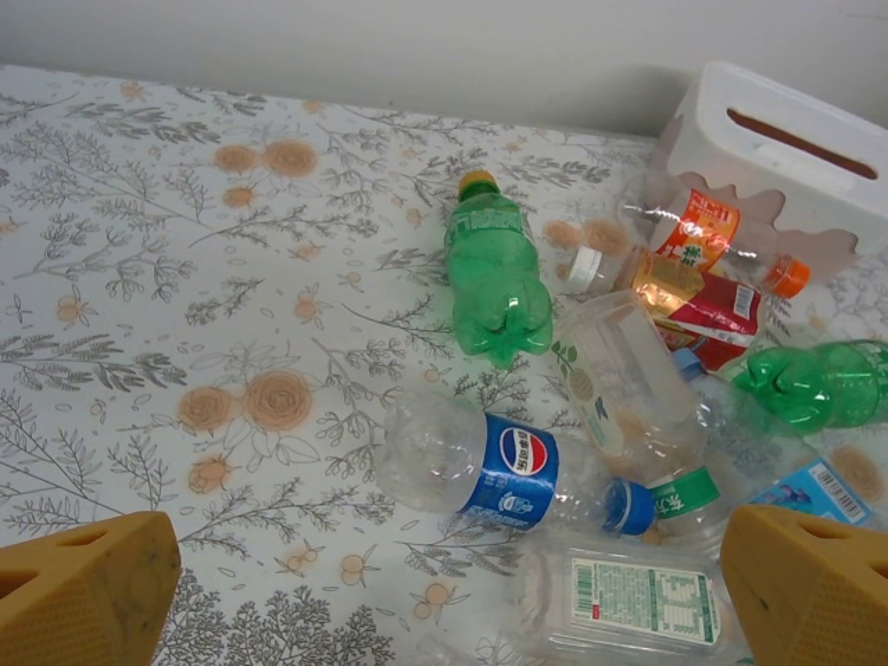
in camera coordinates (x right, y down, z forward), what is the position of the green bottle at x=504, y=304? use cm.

[3.9, -1.7, 32.0]

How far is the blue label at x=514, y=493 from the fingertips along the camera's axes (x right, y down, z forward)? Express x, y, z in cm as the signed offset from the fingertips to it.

[3.6, 4.5, 17.9]

